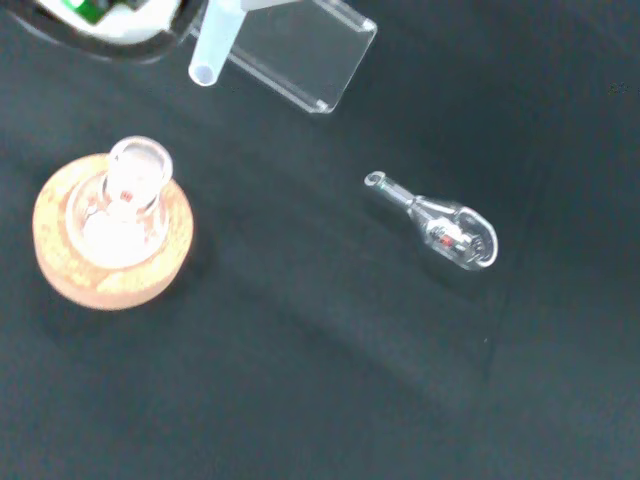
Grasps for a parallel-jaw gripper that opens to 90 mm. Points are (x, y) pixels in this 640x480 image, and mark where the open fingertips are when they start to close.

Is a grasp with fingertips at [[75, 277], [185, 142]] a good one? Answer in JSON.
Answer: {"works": true}

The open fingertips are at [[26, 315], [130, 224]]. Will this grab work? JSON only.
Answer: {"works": false, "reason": "finger_hits_object"}

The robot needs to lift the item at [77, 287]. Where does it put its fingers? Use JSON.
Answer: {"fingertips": [[50, 167], [198, 227]]}

